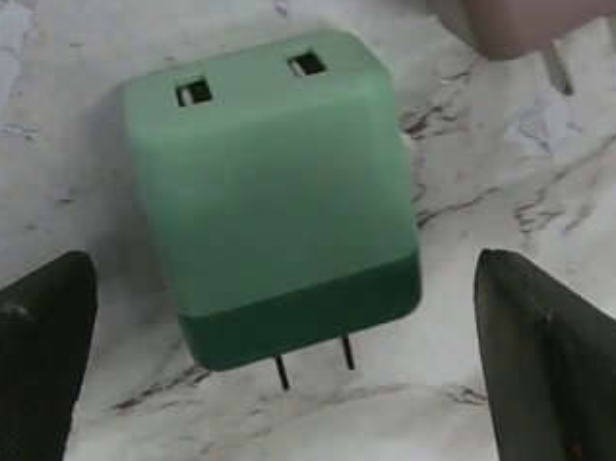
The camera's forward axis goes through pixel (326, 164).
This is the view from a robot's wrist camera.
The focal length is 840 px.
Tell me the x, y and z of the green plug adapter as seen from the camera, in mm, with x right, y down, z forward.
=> (-8, 5, 125)
